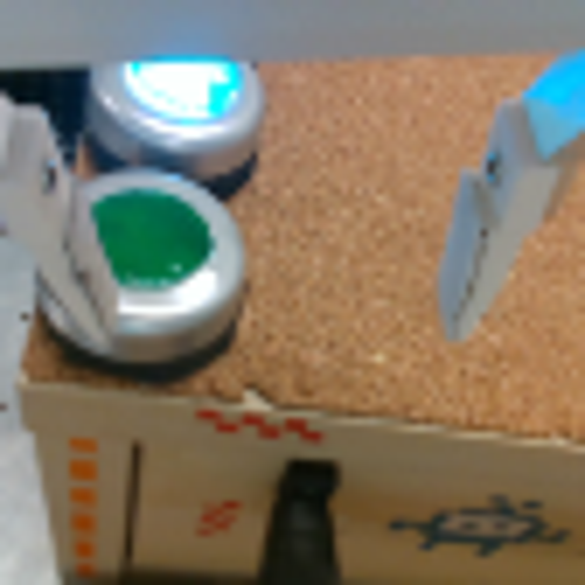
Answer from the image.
1. If you measured straight from the spot at (302, 177) to the spot at (156, 107) with a ruler, what would you get? Tell me briefly.
Best guess: 0.078 m.
2. distance camera the spot at (309, 170)
Tell me briefly.
Close to 0.326 m.
3. Would you say the spot at (365, 365) or the spot at (330, 121) is farther from the camera? Answer in a sentence.
That would be the spot at (330, 121).
4. Compare the spot at (156, 107) with the spot at (302, 177): which one is closer to the camera? Tell me briefly.
Closer: the spot at (156, 107)
5. Find the distance between the spot at (490, 421) and the camera. Answer in a sentence.
The spot at (490, 421) sits about 0.271 m away.
6. What is the direct line distance between the spot at (365, 365) and the spot at (309, 170)? Tell me briefly.
Around 0.100 m, point to point.
7. Let me check the distance from the spot at (330, 121) to the spot at (532, 518). Tell me briefly.
Just about 0.211 m.
